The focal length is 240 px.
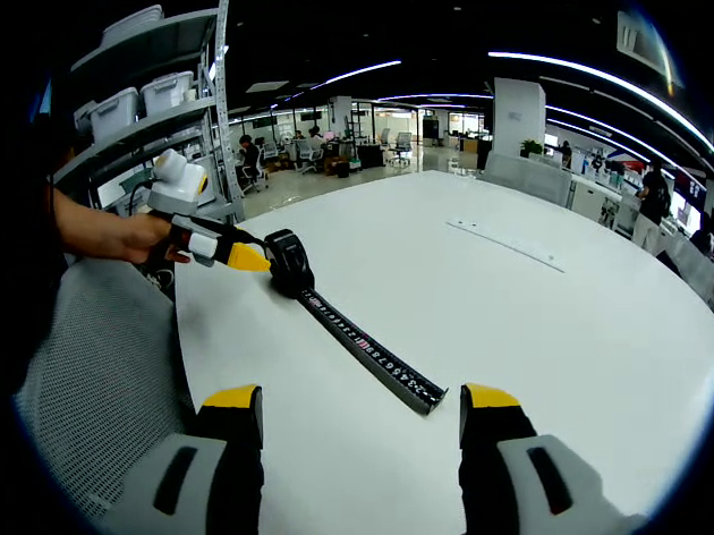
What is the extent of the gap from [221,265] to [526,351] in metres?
0.536

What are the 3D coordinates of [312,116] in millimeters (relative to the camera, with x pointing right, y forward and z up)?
(-1205, 5363, 4015)

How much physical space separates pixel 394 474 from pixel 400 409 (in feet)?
0.210

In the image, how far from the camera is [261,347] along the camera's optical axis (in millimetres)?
262

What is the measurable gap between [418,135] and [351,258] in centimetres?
603.5

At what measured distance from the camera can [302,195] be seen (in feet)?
11.465

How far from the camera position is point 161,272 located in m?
0.872

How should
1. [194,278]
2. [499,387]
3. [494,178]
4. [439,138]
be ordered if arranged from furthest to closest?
1. [439,138]
2. [494,178]
3. [194,278]
4. [499,387]

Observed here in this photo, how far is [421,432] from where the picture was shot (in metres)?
0.167

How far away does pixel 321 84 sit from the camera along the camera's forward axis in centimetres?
451.9

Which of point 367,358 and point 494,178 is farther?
point 494,178

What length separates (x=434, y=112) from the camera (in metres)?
5.075

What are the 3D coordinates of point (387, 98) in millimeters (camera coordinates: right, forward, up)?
(753, 5136, 4482)

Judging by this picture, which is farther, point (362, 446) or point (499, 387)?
point (499, 387)

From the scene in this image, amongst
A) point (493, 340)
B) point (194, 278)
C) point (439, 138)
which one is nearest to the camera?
point (493, 340)

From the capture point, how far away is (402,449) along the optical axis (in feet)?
0.509

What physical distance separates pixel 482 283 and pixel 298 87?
250.33 inches

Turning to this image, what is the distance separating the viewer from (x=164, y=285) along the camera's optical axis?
87.8cm

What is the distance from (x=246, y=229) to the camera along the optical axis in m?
0.586

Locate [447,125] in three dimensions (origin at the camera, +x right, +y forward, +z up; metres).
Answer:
(2.286, 5.082, 3.699)

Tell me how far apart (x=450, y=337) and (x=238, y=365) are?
9.85 inches

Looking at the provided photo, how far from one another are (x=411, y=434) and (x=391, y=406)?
3.5 centimetres
